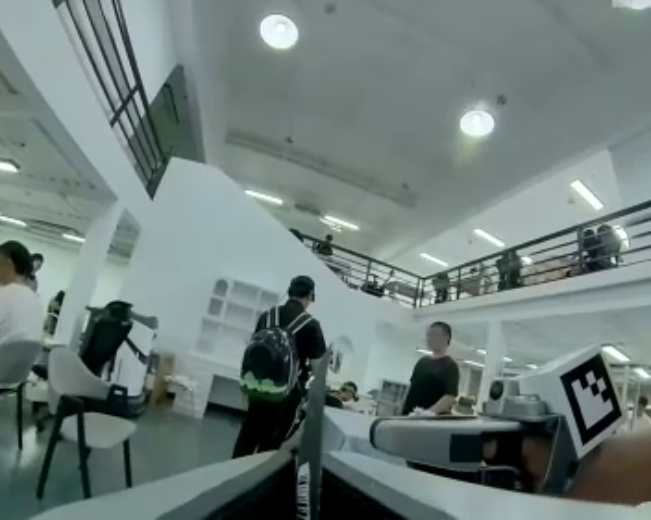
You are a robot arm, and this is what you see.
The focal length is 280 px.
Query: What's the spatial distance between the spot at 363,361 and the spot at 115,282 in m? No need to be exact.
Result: 6.2 m
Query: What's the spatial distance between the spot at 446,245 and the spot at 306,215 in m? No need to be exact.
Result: 5.1 m
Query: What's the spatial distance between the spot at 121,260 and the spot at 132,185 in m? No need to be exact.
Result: 3.7 m
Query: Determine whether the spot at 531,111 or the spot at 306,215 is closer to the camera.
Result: The spot at 531,111
